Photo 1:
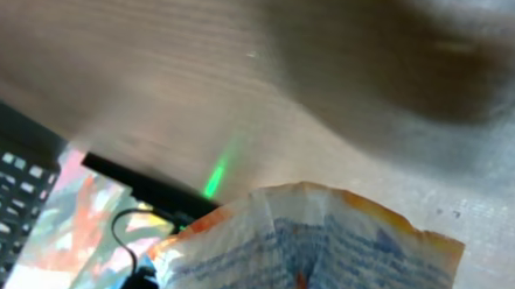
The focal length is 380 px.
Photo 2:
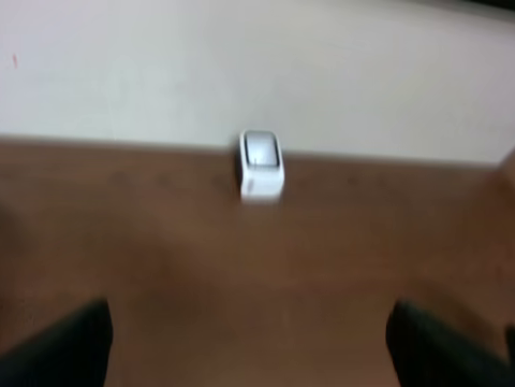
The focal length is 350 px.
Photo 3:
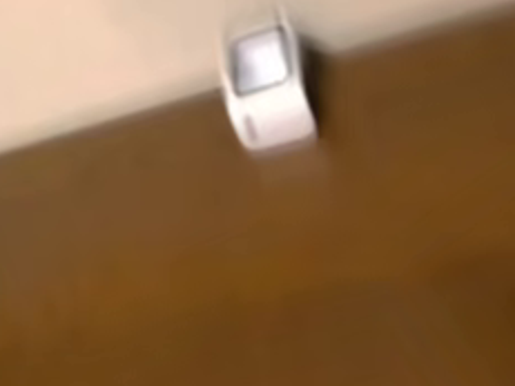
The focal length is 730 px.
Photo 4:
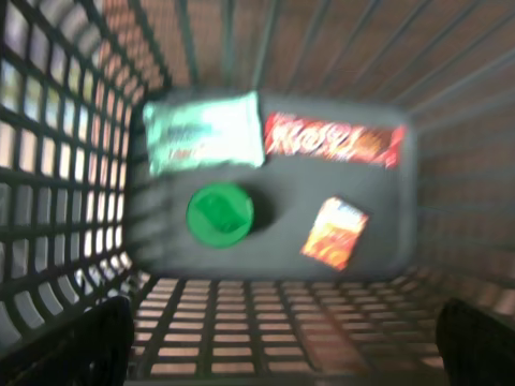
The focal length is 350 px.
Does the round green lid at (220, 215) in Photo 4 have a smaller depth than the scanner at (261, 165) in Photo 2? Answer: yes
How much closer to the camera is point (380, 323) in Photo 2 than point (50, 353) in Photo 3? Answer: 125 mm
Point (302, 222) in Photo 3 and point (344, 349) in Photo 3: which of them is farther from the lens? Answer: point (302, 222) in Photo 3
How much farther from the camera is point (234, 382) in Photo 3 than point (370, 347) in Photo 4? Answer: 362 mm
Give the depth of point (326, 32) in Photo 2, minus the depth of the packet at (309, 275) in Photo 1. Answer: 584 mm
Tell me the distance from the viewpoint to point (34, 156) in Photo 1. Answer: 490 mm
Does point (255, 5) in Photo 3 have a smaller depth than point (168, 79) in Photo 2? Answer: no
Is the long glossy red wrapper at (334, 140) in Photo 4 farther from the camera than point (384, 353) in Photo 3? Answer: no
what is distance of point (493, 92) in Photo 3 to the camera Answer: 730 mm
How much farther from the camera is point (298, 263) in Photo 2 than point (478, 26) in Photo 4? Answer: 384 mm
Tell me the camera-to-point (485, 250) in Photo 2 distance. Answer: 797 mm
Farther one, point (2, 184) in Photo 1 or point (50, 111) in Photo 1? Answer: point (2, 184) in Photo 1
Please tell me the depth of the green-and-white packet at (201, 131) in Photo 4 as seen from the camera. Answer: 404 mm
